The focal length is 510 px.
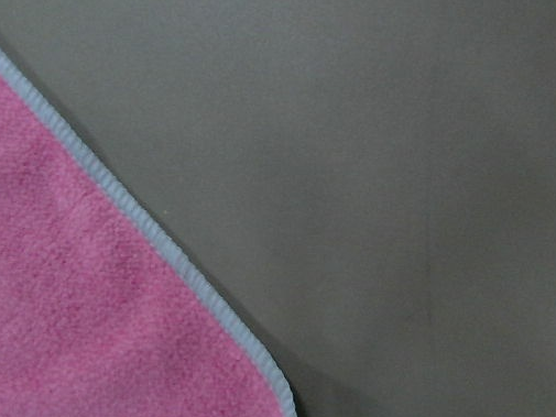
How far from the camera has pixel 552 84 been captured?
0.15 m

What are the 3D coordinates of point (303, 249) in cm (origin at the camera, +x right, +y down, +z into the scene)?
(0.8, 1.3, 16.2)

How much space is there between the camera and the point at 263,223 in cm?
16.3

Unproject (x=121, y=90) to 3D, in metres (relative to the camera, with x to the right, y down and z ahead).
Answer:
(-0.052, -0.039, 0.167)

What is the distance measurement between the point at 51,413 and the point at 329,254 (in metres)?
0.11

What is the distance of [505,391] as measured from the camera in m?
0.16

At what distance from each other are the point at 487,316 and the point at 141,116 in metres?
0.13

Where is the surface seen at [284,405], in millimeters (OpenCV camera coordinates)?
(2, 62, 161)

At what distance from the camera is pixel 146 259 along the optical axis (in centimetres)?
16.7

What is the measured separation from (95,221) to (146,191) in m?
0.02

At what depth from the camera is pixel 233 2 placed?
16.2 centimetres

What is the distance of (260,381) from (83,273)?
70 millimetres

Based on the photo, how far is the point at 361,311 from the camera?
0.16 m

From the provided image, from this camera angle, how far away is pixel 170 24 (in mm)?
165

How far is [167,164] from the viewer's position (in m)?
0.17

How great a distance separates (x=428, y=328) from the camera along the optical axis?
6.23 inches

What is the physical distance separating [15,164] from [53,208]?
0.02 meters

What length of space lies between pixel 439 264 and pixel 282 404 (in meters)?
0.07
